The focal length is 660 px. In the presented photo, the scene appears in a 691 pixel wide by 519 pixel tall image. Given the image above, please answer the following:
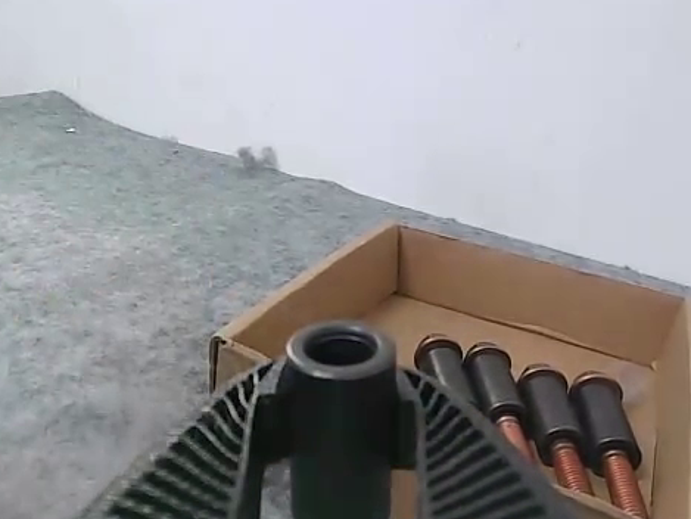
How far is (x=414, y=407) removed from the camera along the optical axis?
0.111 metres

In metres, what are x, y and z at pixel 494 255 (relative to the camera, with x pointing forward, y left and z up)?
(0.336, -0.076, 0.002)

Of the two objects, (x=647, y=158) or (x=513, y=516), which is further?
(x=647, y=158)

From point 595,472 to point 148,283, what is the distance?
234 mm

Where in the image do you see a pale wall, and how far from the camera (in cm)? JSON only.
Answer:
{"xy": [485, 34], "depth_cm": 44.4}

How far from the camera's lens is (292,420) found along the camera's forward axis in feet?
0.375

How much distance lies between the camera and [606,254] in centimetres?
45.0

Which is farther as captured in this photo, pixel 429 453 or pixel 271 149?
pixel 271 149

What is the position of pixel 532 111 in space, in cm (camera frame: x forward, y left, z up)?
(44.5, -12.8, 10.1)

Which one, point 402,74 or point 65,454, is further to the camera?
point 402,74

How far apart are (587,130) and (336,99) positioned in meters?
0.195

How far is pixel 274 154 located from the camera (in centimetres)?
57.1

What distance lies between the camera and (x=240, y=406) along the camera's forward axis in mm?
110

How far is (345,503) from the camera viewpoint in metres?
0.117

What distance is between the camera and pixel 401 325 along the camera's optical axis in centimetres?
33.4

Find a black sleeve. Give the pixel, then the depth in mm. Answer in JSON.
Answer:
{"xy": [338, 423], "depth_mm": 110}

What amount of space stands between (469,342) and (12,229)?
0.273 metres

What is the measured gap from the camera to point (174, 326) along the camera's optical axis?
1.044 feet

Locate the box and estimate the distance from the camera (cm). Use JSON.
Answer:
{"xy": [551, 313], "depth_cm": 33.0}

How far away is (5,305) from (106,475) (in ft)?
0.432
